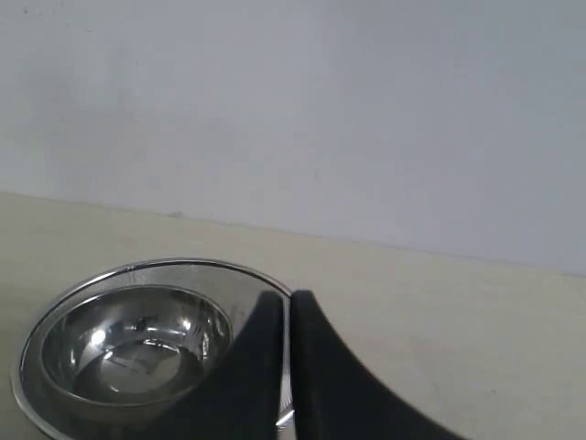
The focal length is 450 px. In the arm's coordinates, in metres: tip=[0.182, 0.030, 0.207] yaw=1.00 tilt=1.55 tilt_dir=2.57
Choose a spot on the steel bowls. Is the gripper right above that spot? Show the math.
Steel bowls: at (138, 340)
Spot straight below the gripper: below the image
Offset right in the image: about -0.097 m
Offset up in the image: about 0.184 m
Image right, in the arm's axes = (cos(yaw), sin(yaw)) = (cos(1.00), sin(1.00)) = (0.540, 0.841)
Image up, in the arm's axes = (-sin(yaw), cos(yaw)) = (-0.841, 0.540)
Move = offset right * image right + offset up * image up = -0.097 * (0.540, 0.841) + 0.184 * (-0.841, 0.540) = (-0.207, 0.018) m
Target = tip + move = (0.182, 0.030) + (-0.207, 0.018) = (-0.025, 0.048) m
Length of the move = sqrt((-0.207)^2 + 0.018^2) = 0.208 m
Lined up (within 0.02 m)? 0.208 >= 0.02, so no
